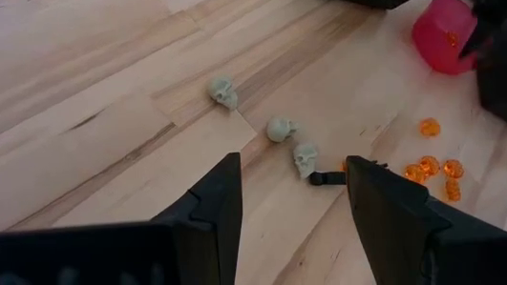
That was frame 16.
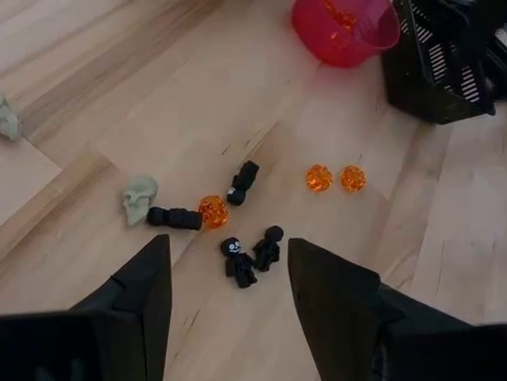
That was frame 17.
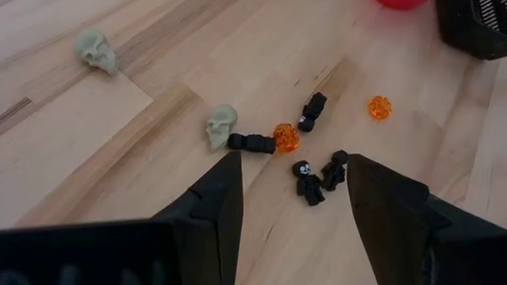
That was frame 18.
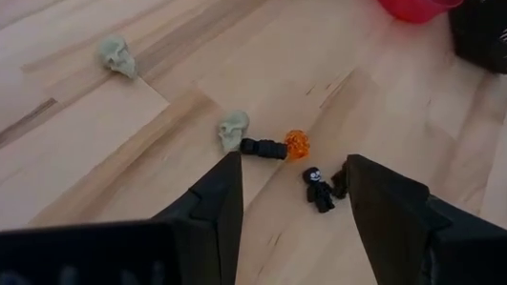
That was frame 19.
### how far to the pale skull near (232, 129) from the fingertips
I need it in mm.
about 124 mm

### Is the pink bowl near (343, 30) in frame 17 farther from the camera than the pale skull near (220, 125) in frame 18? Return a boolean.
true

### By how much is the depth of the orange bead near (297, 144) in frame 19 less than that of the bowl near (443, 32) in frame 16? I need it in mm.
158 mm

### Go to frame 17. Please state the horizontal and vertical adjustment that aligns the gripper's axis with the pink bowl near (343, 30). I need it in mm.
right by 114 mm, then up by 93 mm

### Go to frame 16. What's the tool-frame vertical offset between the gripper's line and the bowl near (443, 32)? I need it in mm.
up by 21 mm

